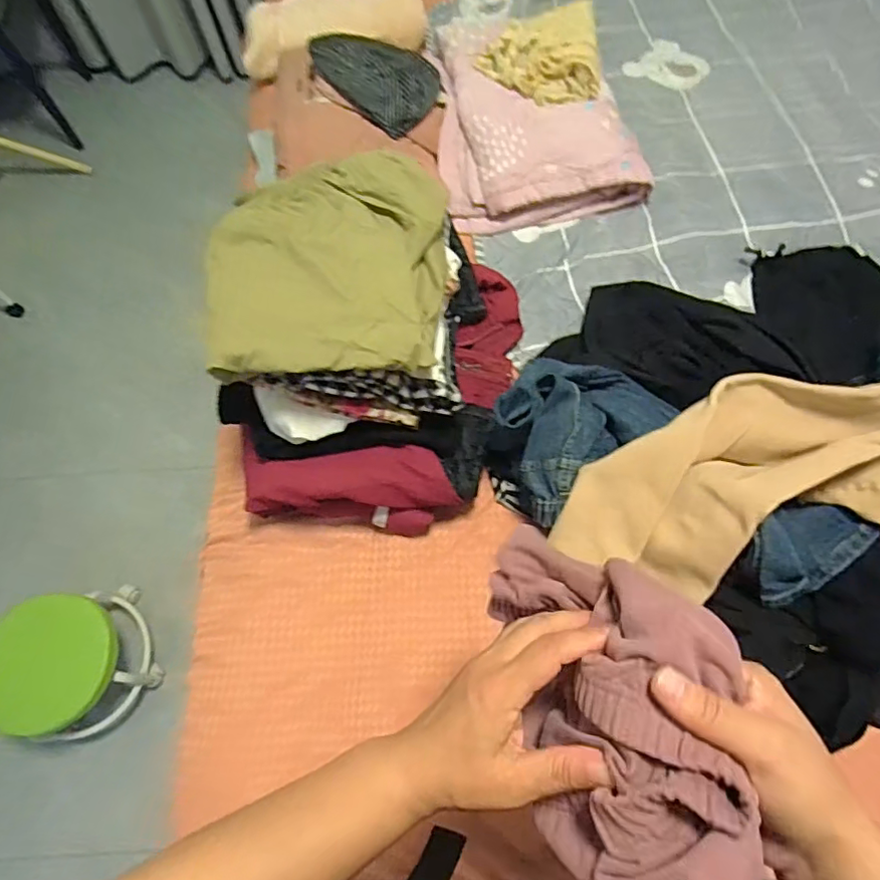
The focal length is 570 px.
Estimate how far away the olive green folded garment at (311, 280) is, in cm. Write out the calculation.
Edges: (205, 264), (447, 264)
Actual size ≈ 28.9 cm
Apparent size = 447 - 205 = 242 px
Depth = focal length × actual size / apparent size = 570 × 28.9 / 242 = 68.1 cm
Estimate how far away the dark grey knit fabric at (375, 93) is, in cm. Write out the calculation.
Edges: (314, 39), (416, 126)
Actual size ≈ 23.3 cm
Apparent size = √((416 - 314)² + (126 - 39)²) = 134 px
Depth = focal length × actual size / apparent size = 570 × 23.3 / 134 = 99.1 cm
